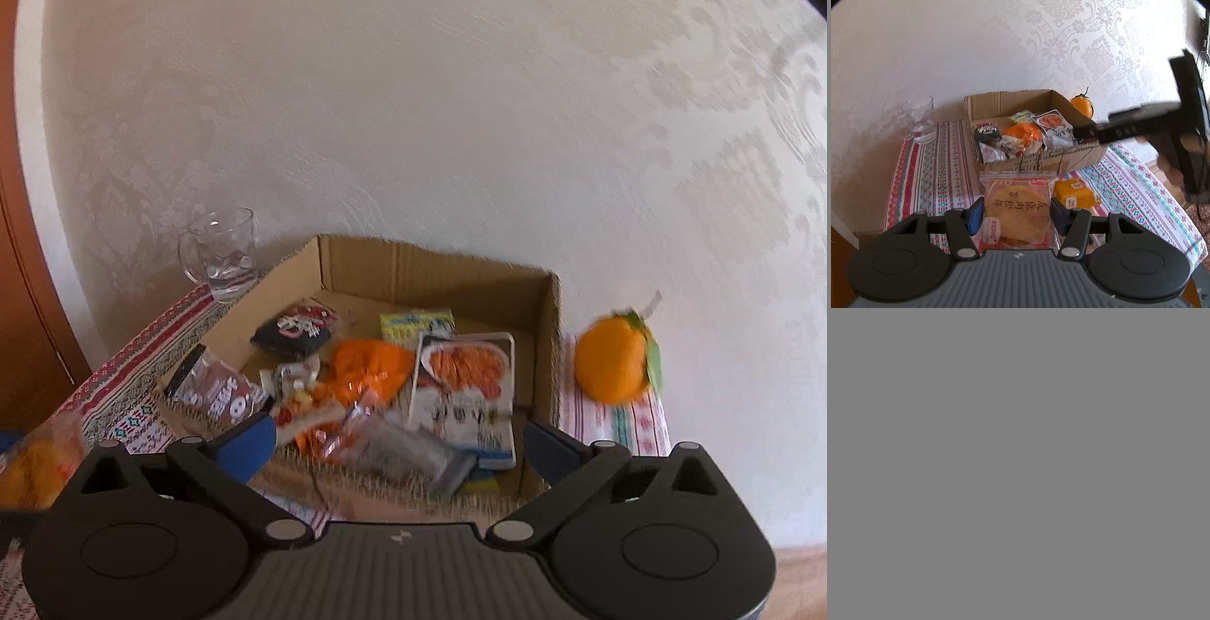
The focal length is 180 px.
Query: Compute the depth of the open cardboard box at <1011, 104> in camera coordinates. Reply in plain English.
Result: The depth of the open cardboard box at <1011, 104> is 453 millimetres.
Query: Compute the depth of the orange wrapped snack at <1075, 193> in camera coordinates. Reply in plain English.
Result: The depth of the orange wrapped snack at <1075, 193> is 232 millimetres.
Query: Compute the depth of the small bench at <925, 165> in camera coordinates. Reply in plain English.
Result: The depth of the small bench at <925, 165> is 319 millimetres.
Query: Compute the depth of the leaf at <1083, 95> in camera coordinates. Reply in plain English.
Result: The depth of the leaf at <1083, 95> is 453 millimetres.
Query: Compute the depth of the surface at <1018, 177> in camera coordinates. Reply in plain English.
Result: The depth of the surface at <1018, 177> is 155 millimetres.
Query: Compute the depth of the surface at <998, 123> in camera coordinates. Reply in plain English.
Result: The depth of the surface at <998, 123> is 431 millimetres.
